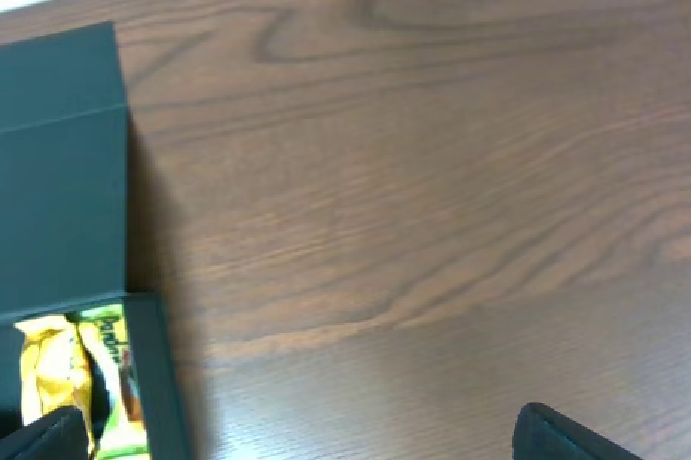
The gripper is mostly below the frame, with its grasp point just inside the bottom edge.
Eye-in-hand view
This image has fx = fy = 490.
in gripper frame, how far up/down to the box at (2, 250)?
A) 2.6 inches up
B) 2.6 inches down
B
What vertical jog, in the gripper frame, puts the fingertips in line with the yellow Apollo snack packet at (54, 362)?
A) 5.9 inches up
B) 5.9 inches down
B
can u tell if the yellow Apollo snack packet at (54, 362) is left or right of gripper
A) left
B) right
A
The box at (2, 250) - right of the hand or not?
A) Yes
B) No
B
